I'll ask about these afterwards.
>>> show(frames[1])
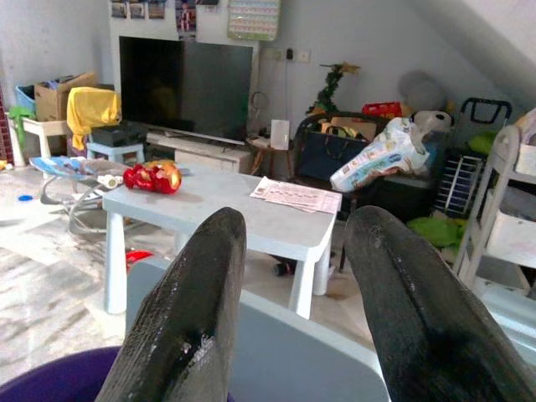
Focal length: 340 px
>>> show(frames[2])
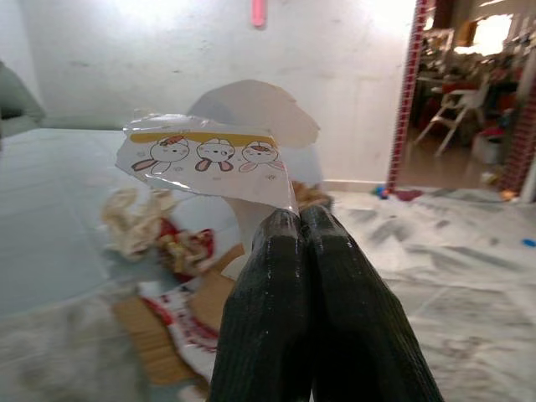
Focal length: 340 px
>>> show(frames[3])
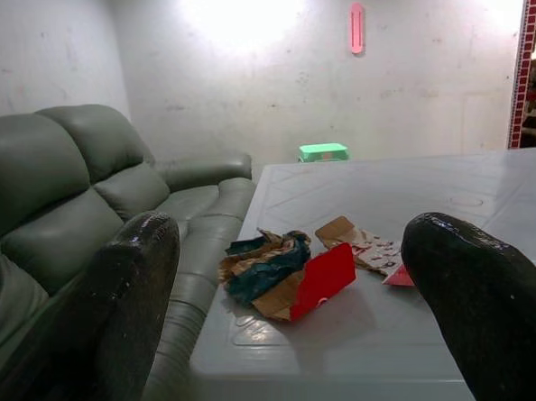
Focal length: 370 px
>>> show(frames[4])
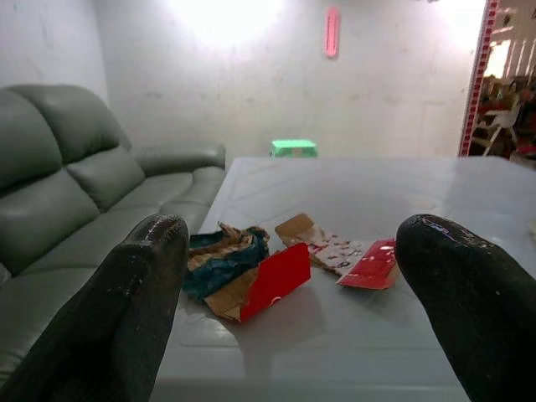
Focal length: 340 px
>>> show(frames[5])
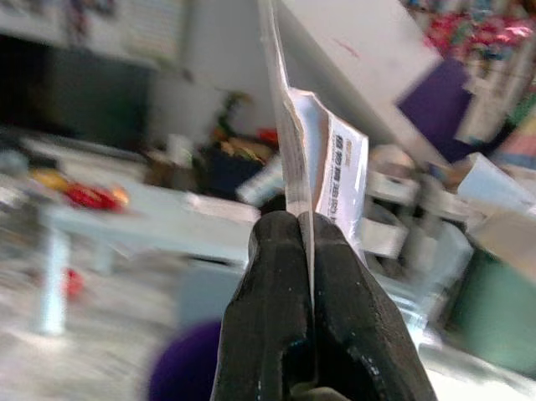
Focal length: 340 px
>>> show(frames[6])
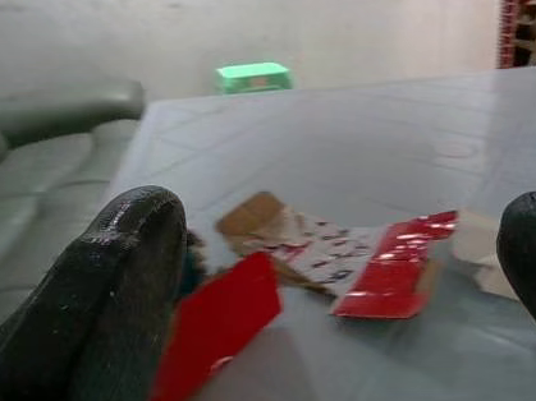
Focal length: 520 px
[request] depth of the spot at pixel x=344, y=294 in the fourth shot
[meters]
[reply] 0.375m
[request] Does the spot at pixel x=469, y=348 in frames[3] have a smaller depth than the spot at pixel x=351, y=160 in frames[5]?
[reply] yes
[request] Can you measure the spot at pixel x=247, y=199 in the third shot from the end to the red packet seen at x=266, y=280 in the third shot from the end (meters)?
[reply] 0.379m
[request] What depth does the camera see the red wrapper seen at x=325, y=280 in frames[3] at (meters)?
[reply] 0.382m
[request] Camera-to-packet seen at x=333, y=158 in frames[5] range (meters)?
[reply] 0.135m
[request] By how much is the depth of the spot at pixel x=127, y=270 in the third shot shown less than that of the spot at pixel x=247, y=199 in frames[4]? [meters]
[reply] 0.639m
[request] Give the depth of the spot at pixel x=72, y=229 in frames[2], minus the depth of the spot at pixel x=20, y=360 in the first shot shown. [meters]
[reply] -0.604m
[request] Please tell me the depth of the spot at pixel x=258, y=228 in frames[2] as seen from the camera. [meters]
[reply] 0.094m
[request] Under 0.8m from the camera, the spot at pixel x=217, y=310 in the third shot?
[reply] yes
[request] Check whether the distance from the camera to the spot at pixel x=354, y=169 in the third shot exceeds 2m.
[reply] no
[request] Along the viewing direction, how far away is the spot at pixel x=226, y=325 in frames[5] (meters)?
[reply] 0.062m
